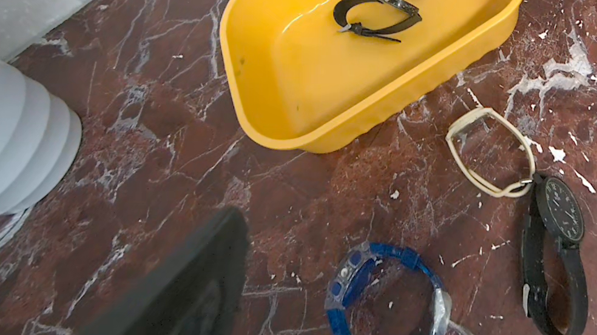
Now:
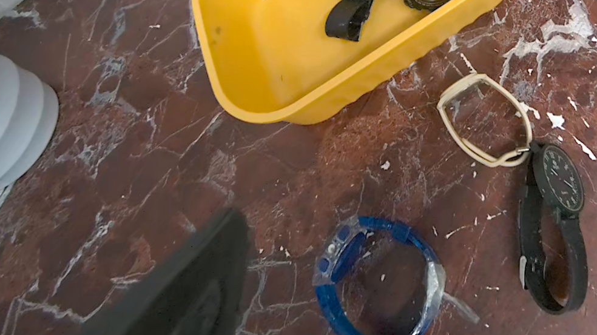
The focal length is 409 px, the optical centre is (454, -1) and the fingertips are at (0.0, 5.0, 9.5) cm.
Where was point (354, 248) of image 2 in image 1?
[364, 274]
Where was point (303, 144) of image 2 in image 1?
[316, 172]
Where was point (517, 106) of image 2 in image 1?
[521, 139]
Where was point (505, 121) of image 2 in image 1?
[509, 154]
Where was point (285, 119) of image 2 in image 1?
[301, 147]
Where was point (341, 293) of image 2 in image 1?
[350, 320]
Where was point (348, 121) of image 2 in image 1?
[360, 151]
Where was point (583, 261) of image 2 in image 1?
[584, 290]
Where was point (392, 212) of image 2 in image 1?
[400, 241]
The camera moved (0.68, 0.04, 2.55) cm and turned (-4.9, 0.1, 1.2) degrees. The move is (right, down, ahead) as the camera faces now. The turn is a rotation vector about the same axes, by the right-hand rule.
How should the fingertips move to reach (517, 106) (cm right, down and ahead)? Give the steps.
Match in image 1: (521, 139)
Lens distortion: small
With the camera's turn undone = (521, 139) rotated by (4.9, -0.1, -1.2) degrees = (521, 100)
Disparity in y = 100 - 106 = -6 px, too small to triangulate
Depth by eye ≈ 28.4 cm
Right of the camera ≈ 4.4 cm
Down from the camera ≈ 7.0 cm
Offset = (right, down, depth) - fingertips = (4.4, 7.0, 28.4) - (0.0, 5.0, 9.5) = (4.4, 2.0, 18.9) cm
If I closed now, would that point be between the fingertips? no
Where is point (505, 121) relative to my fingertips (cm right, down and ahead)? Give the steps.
Match in image 1: (509, 154)
Lens distortion: small
With the camera's turn undone = (509, 154) rotated by (4.9, -0.1, -1.2) degrees = (510, 114)
Disparity in y = 114 - 121 = -7 px, too small to triangulate
Depth by eye ≈ 29.8 cm
Right of the camera ≈ 3.7 cm
Down from the camera ≈ 8.4 cm
Offset = (right, down, depth) - fingertips = (3.7, 8.4, 29.8) - (0.0, 5.0, 9.5) = (3.7, 3.4, 20.3) cm
If I closed now, would that point be between the fingertips? no
